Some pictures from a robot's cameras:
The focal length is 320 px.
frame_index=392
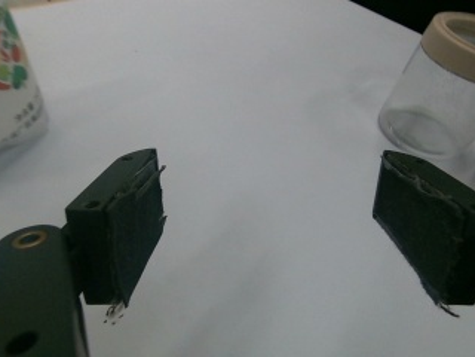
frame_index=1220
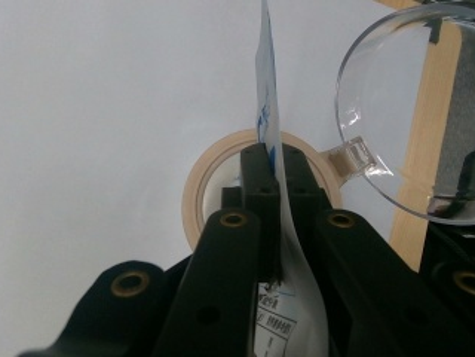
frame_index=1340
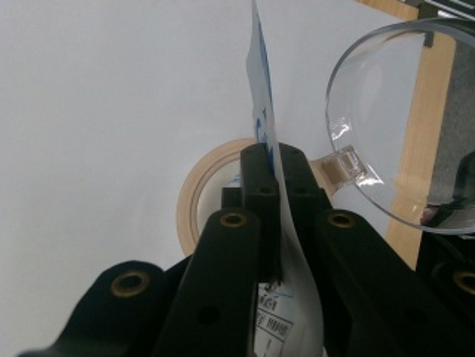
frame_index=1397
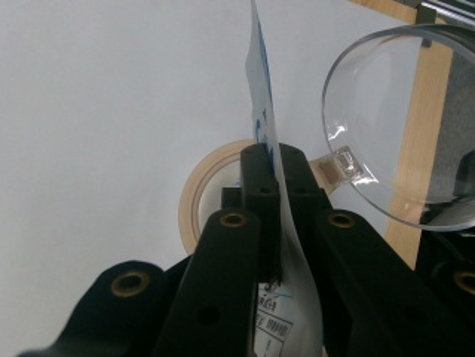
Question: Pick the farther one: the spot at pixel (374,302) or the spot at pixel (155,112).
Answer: the spot at pixel (155,112)

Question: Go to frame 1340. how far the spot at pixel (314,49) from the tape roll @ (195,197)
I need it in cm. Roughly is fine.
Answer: 20 cm

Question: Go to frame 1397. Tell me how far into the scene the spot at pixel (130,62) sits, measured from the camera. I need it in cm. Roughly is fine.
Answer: 27 cm

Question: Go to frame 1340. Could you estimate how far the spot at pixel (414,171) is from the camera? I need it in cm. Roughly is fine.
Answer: 29 cm

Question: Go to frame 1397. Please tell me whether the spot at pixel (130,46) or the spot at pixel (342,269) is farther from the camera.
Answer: the spot at pixel (130,46)

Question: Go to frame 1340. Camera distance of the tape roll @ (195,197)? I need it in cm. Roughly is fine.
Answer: 16 cm

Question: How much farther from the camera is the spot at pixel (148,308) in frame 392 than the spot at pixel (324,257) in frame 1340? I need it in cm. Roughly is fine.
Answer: 9 cm

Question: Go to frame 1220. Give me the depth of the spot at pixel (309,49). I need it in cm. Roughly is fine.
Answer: 28 cm

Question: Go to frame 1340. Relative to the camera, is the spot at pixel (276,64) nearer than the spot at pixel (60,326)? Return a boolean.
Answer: false

